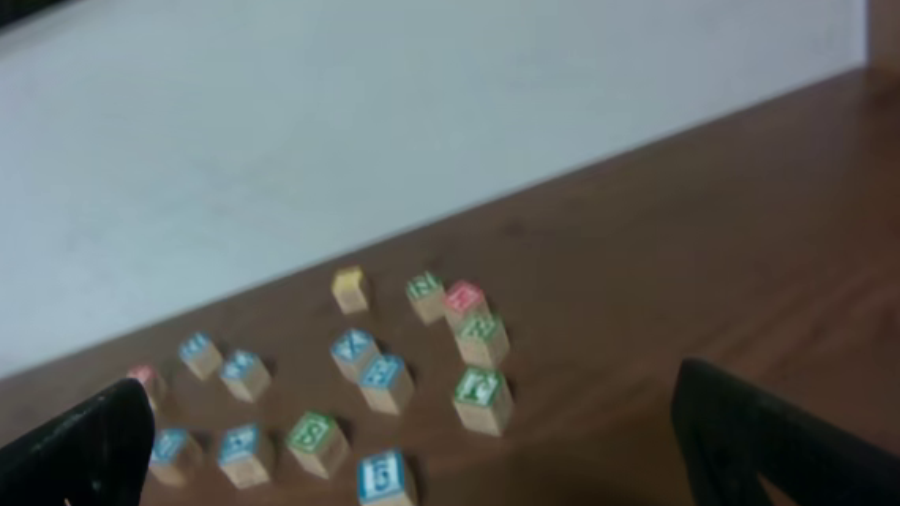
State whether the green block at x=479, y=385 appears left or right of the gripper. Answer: right
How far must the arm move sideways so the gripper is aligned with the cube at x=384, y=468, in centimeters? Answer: left: 1.1
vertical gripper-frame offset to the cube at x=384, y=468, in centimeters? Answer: down: 20.9
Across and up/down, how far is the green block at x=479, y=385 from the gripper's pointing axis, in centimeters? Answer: right: 5.5 and down: 18.0
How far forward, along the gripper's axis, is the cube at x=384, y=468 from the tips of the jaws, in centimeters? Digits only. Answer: 16.7
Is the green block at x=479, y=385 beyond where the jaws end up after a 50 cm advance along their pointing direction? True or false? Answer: false
